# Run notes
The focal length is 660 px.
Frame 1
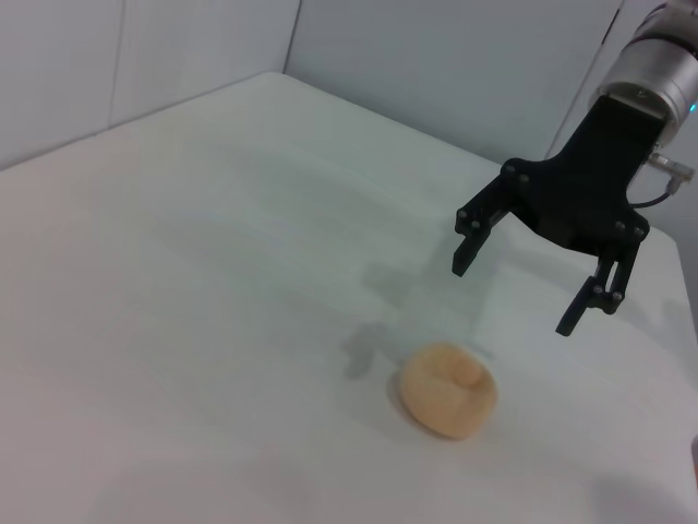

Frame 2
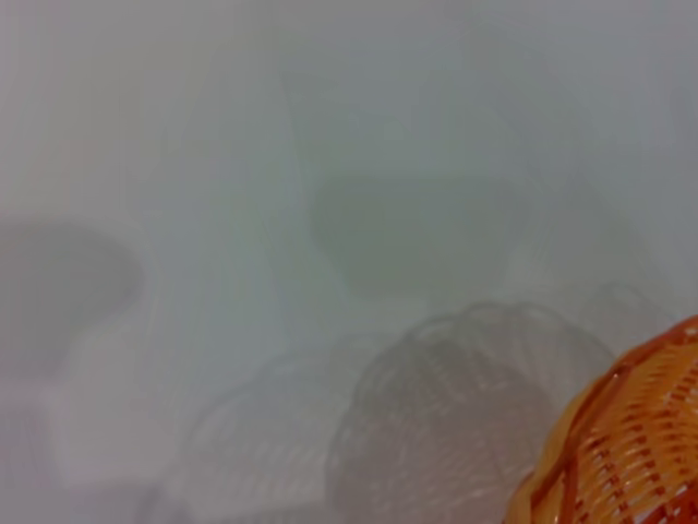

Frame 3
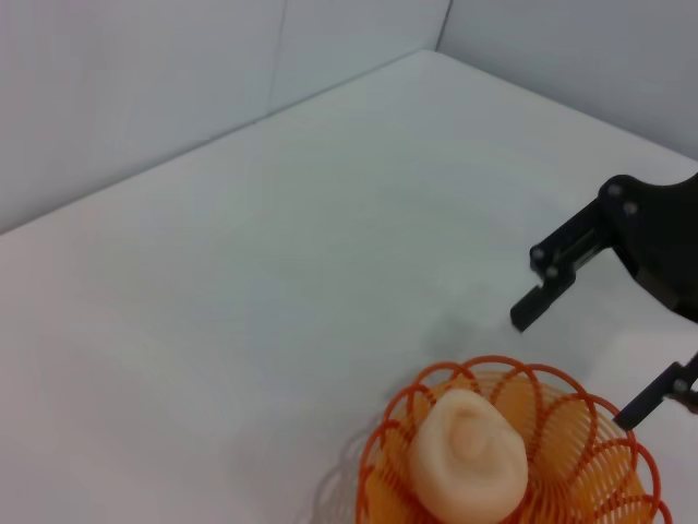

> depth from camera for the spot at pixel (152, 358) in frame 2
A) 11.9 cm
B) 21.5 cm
B
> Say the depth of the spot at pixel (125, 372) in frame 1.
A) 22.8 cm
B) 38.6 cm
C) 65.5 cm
B
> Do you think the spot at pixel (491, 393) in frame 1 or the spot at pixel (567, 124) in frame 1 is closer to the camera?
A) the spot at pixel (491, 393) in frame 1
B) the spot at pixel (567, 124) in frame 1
A
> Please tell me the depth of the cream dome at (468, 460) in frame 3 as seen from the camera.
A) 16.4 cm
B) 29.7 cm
B
